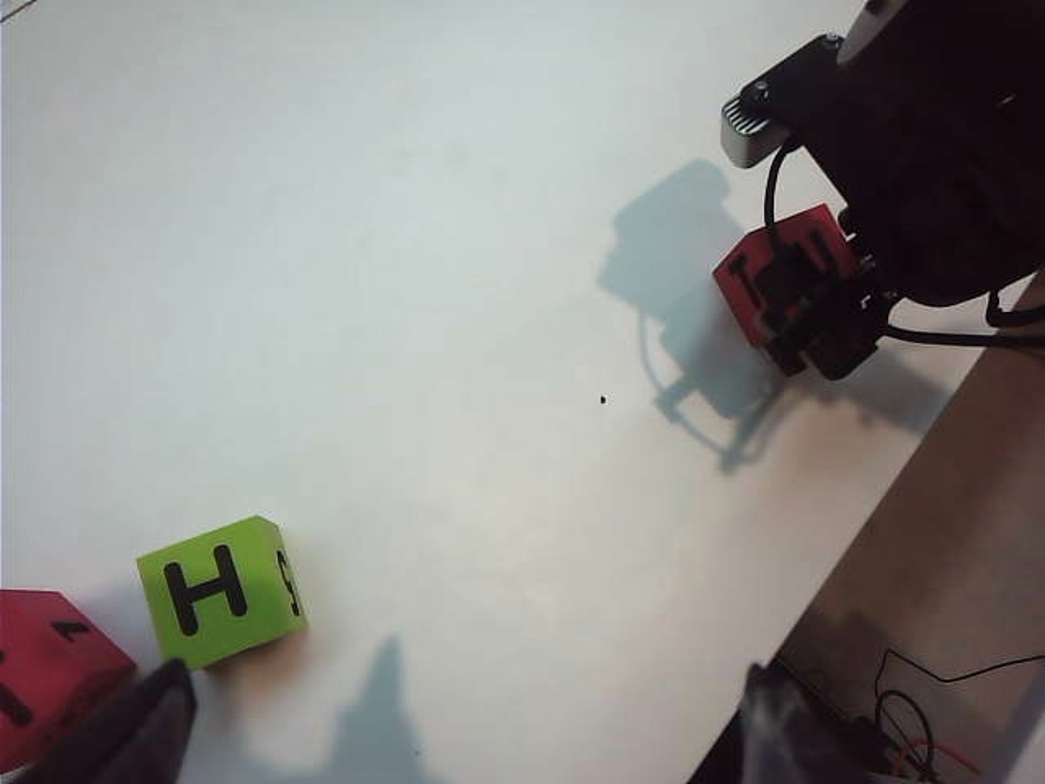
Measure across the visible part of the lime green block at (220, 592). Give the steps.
True size: about 5.0 cm
Opposite edges: (201, 536), (241, 649)
Apparent size = sqrt((241 - 201)^2 + (649 - 536)^2) = 120 px
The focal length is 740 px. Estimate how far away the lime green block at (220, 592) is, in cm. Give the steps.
Distance = focal length * true size / apparent size = 740 * 5.0 / 120 = 30.8 cm
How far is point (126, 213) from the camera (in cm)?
40.2
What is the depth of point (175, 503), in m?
0.364
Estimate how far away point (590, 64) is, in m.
0.475
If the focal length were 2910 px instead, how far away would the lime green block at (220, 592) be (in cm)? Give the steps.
Distance = focal length * true size / apparent size = 2910 * 5.0 / 120 = 121.2 cm
